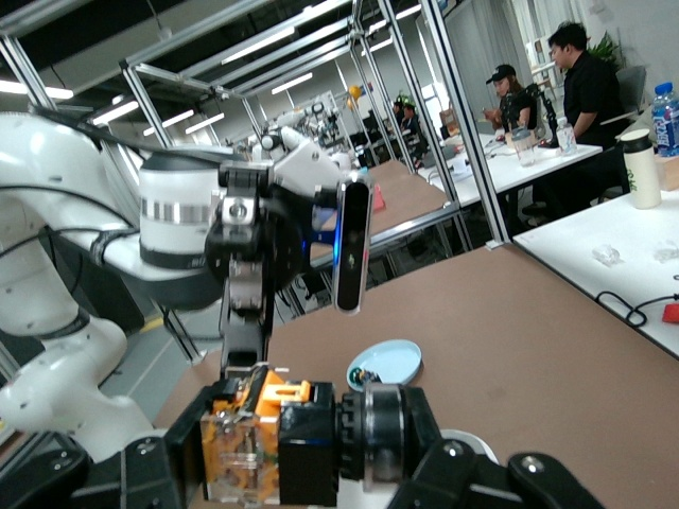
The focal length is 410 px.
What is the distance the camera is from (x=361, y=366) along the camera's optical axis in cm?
100.4

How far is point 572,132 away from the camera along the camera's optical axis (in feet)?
6.694

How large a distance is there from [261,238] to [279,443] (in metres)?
0.161

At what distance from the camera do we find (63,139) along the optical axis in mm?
489

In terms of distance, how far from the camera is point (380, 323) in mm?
1193

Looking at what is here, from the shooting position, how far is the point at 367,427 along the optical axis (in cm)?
12.7

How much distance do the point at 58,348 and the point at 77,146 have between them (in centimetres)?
39.3

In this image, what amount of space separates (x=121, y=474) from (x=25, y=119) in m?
0.549

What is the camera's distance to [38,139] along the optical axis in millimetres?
477

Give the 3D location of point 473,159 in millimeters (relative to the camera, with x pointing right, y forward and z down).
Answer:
(423, 1317, -311)

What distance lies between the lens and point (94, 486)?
0.104 m

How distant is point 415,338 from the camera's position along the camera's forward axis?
41.03 inches

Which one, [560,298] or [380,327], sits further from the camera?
[380,327]

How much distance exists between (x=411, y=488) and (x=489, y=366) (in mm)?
823

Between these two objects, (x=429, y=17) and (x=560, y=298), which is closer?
(x=560, y=298)

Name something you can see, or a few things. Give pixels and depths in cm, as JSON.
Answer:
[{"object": "switch", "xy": [281, 439], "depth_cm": 12.3}]

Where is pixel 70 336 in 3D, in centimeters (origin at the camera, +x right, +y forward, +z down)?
(-47.8, 71.7, 14.2)

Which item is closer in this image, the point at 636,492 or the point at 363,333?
the point at 636,492
